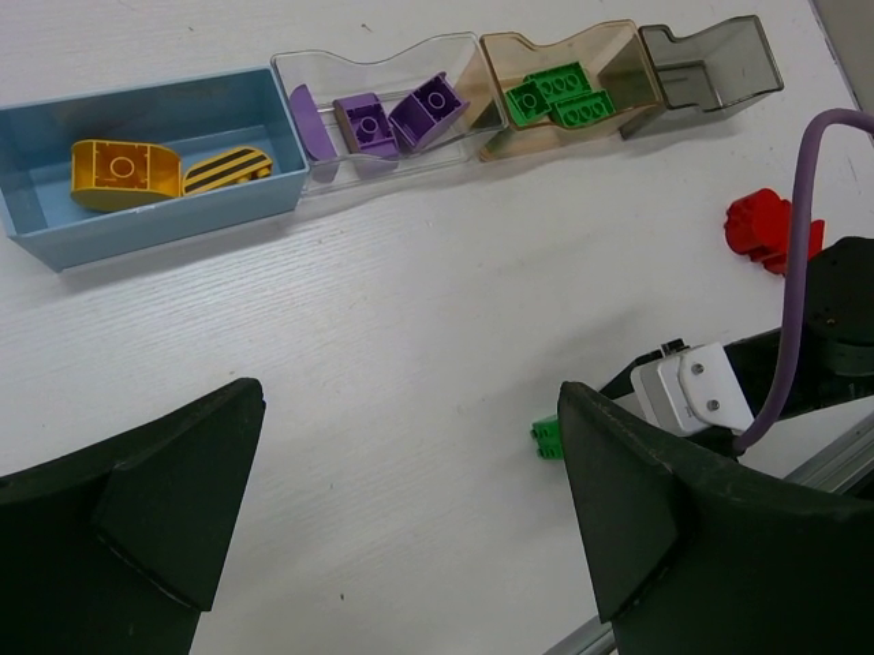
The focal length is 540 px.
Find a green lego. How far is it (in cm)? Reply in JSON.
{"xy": [575, 112], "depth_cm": 49.3}
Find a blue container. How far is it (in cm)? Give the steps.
Pixel: (201, 116)
Edges: (138, 88), (162, 242)
Apparent span = sqrt((162 - 138)^2 + (242 - 88)^2) = 156 px
Real span ≈ 9.5 cm
Distance = focal length * real span / apparent span = 540 * 9.5 / 156 = 32.9 cm
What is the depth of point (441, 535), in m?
0.406
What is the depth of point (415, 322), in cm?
42.6
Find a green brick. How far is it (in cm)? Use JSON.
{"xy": [529, 108], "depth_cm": 46.6}
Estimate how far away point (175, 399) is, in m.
0.360
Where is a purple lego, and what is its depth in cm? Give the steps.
Pixel: (424, 116)
Edges: (399, 135), (453, 92)
Apparent span = sqrt((453 - 399)^2 + (135 - 92)^2) = 69 px
Real span ≈ 5.6 cm
Distance = focal length * real span / apparent span = 540 * 5.6 / 69 = 43.8 cm
